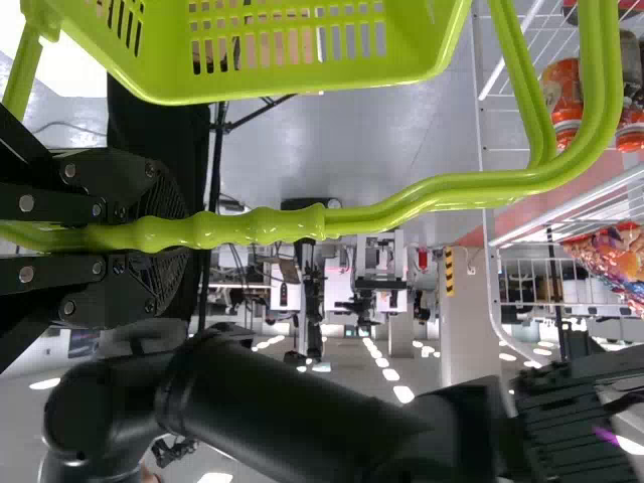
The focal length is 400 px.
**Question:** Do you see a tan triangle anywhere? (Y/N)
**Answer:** N

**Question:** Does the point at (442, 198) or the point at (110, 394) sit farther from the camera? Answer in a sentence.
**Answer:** The point at (110, 394) is further away.

